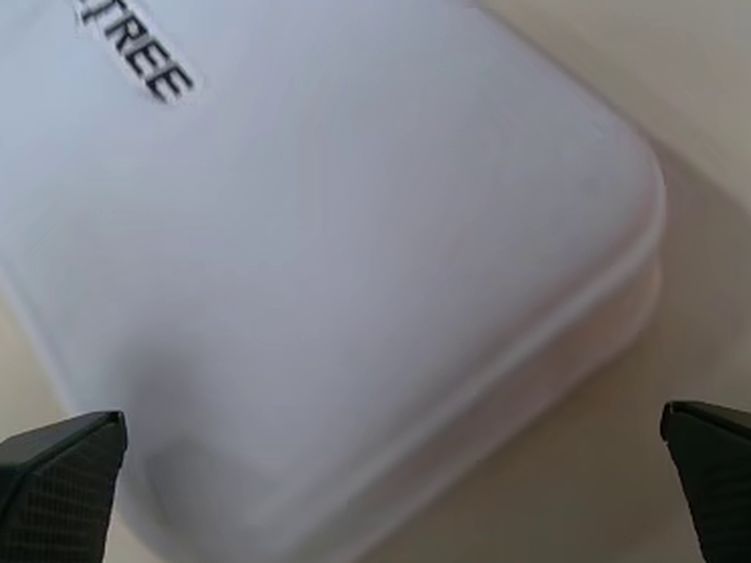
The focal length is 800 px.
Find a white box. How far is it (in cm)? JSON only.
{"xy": [328, 233], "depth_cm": 10.9}
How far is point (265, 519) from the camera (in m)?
0.10
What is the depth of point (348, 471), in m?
0.10
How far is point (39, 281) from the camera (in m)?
0.12
